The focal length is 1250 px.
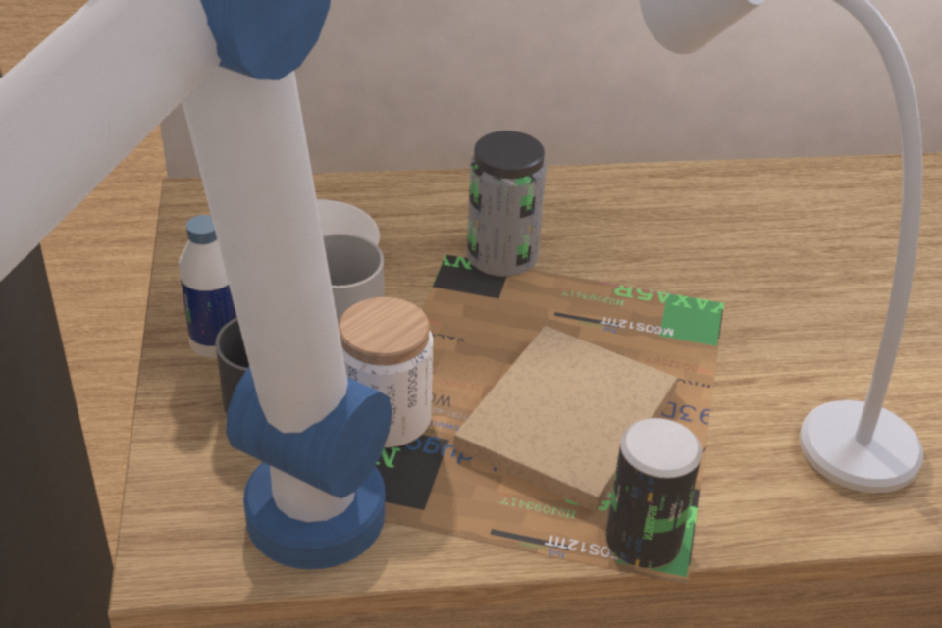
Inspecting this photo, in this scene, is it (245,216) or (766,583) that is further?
(766,583)

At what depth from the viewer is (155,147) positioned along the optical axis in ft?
10.320

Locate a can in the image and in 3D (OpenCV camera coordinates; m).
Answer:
(653, 493), at (0.146, 0.144, 1.004)

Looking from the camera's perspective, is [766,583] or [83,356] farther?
[83,356]

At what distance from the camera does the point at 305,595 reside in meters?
1.035

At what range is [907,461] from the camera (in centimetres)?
115.4

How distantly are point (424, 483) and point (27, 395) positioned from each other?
0.568 metres

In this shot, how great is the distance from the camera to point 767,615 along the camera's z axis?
211.2 centimetres

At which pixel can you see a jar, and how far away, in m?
(392, 360), 1.095 m

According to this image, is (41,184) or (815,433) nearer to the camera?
(41,184)

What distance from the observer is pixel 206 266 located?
1187 mm

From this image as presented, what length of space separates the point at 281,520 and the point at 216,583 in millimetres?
74

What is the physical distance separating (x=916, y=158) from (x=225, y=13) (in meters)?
0.593

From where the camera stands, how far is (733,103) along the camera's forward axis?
5.432ft

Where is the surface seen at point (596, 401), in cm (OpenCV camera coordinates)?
(11.9, 8.4, 119.6)

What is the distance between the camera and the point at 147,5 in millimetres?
658

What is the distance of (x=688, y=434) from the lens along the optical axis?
102.3 centimetres

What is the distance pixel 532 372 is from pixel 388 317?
174 millimetres

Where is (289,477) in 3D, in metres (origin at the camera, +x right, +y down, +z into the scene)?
(-0.147, 0.133, 1.019)
